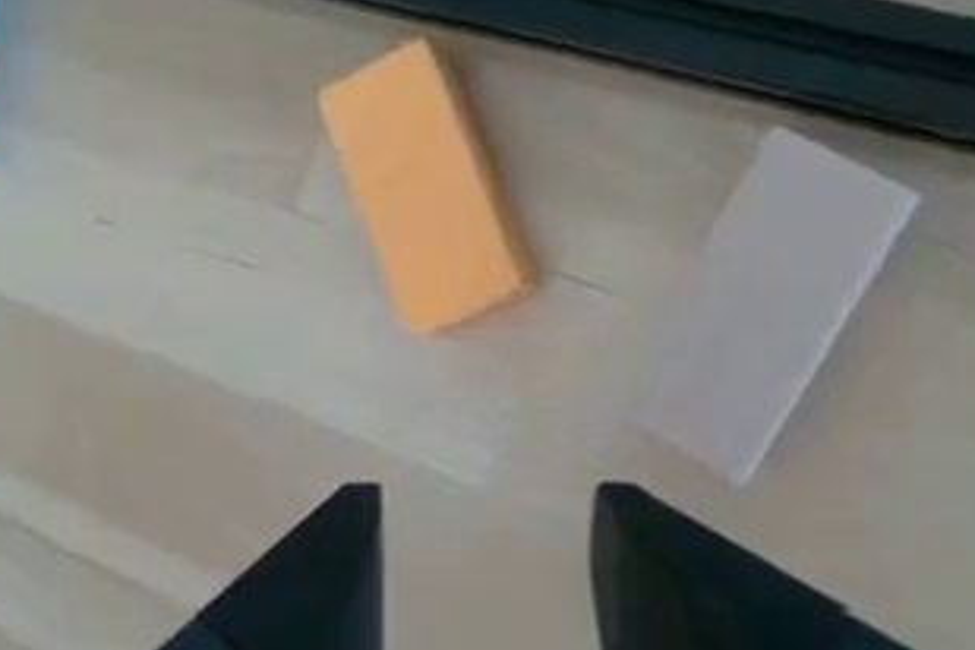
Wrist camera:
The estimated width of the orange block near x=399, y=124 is 3 centimetres.
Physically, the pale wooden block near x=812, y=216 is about 6 centimetres in length.
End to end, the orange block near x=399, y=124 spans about 6 centimetres.
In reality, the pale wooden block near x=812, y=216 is 3 centimetres wide.
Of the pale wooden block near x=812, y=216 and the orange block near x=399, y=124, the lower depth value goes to the pale wooden block.
